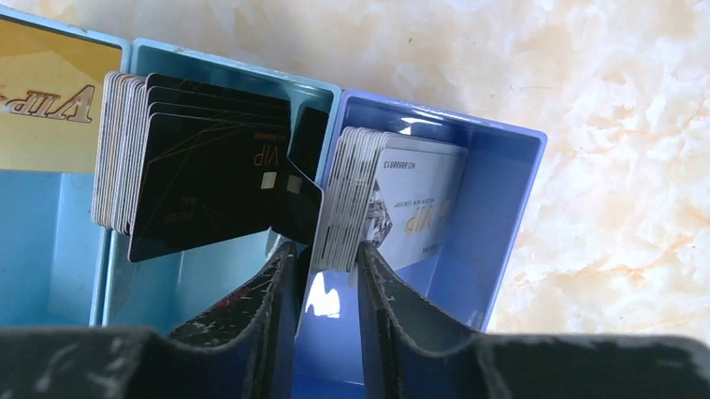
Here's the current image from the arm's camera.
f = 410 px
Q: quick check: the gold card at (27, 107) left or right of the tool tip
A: left
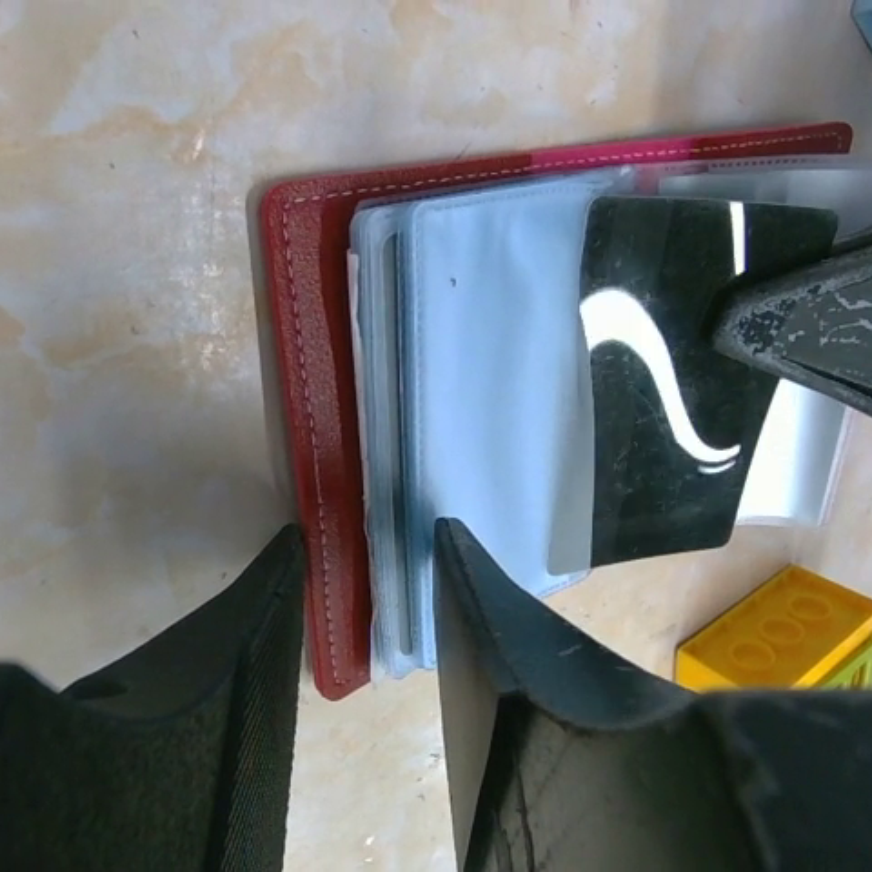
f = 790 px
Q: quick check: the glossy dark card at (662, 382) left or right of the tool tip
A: right
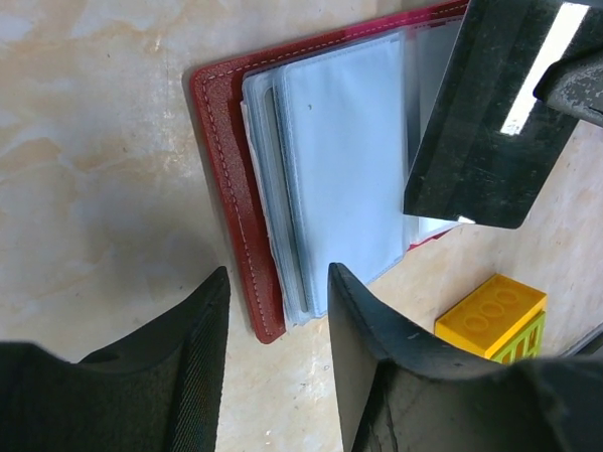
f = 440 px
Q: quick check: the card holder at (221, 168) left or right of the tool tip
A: left
